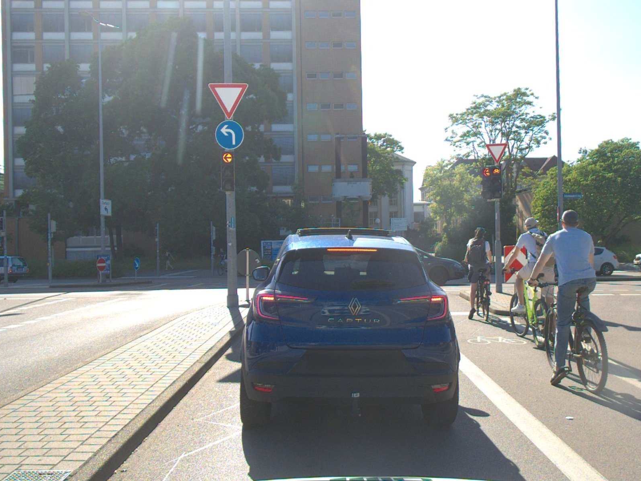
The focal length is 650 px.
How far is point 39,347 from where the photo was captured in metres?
9.81

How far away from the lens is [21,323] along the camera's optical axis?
44.3 feet

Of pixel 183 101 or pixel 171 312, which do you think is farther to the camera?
pixel 183 101

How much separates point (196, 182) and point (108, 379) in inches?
1891

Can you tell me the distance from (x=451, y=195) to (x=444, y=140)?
955 centimetres

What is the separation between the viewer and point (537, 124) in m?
65.5

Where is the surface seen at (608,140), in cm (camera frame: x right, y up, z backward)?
(2072, 687, -4567)

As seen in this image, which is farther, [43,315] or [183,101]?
[183,101]

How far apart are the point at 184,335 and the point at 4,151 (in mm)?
79002

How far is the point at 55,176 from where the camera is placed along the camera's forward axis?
166ft

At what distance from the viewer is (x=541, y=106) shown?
67.4 m

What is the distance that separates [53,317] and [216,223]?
38755 mm

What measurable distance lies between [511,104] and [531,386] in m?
66.5

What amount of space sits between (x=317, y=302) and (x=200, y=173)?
4804 centimetres

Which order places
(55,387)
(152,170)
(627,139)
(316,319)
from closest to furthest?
(316,319) < (55,387) < (627,139) < (152,170)

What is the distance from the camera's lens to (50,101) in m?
51.0

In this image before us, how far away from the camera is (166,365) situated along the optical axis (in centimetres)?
736

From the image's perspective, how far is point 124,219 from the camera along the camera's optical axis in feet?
168

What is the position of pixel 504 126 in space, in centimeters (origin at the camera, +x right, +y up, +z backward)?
(1884, 1114, -6536)

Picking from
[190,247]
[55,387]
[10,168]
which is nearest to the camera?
[55,387]

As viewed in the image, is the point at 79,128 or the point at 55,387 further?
the point at 79,128

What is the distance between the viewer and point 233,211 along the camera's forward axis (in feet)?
180

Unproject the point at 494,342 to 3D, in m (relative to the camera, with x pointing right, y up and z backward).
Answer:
(2.63, -1.46, -9.67)
